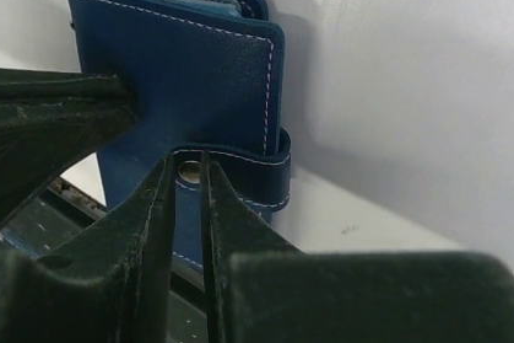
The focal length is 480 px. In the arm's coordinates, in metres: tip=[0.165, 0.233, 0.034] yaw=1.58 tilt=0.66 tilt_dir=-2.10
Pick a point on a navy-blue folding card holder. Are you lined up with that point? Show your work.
Navy-blue folding card holder: at (194, 46)
Spot straight below the gripper: (194, 161)
Gap right in the picture ≈ -0.002 m
Gap up in the picture ≈ 0.038 m
Picture right, in the arm's axes = (cos(yaw), sin(yaw)) = (cos(1.58), sin(1.58)) = (-0.009, 1.000)
Picture up, in the arm's axes = (-sin(yaw), cos(yaw)) = (-1.000, -0.009)
Move = gap right × picture right + gap up × picture up = -0.002 × (-0.009, 1.000) + 0.038 × (-1.000, -0.009) = (-0.038, -0.002) m
Target = tip + move = (0.165, 0.233) + (-0.038, -0.002) = (0.127, 0.231) m
Distance to move = √((-0.038)² + (-0.002)²) = 0.038 m
Lined up (within 0.02 m)? 0.038 ≥ 0.02, so no
